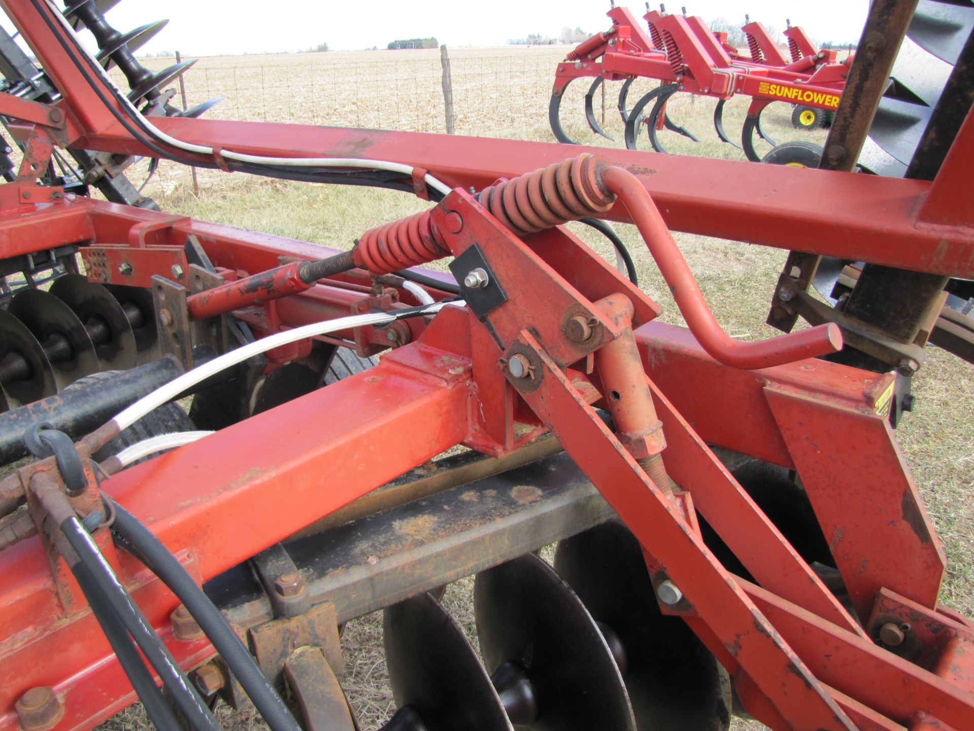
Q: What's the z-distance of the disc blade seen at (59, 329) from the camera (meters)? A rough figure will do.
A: approximately 4.22m
